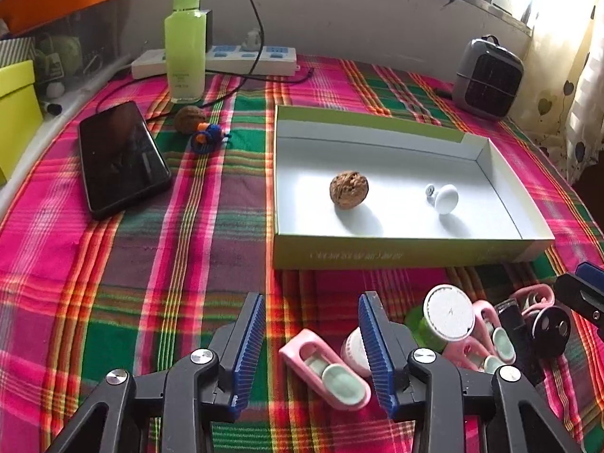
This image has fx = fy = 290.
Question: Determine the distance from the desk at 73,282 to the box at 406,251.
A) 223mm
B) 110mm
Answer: A)

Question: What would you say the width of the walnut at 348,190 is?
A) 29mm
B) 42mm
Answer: A)

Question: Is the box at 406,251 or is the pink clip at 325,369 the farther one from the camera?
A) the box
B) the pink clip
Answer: A)

